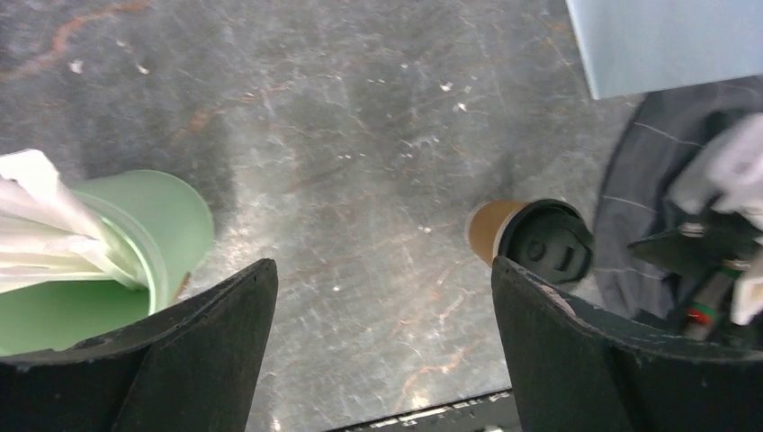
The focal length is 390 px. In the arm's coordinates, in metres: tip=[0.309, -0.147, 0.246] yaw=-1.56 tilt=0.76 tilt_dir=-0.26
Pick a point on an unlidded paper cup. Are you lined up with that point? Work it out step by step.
Unlidded paper cup: at (155, 211)
Where the gripper would land if it went straight down: (325, 200)
Offset right in the image ~ -0.118 m
Offset up in the image ~ 0.007 m (as if seen from straight overhead; perspective puts the point's pixel below the landing spot)
Image right, in the arm's axes = (cos(yaw), sin(yaw)) = (cos(-1.56), sin(-1.56)) = (0.011, -1.000)
Image up, in the arm's axes = (-sin(yaw), cos(yaw)) = (1.000, 0.011)
Move = offset right * image right + offset up * image up = -0.118 * (0.011, -1.000) + 0.007 * (1.000, 0.011) = (0.006, 0.118) m
Goal = tip + move = (0.309, -0.147) + (0.006, 0.118) = (0.315, -0.029) m
Distance to move = sqrt(0.006**2 + 0.118**2) = 0.118 m
Lined up (within 0.02 m)? 0.118 >= 0.02, so no
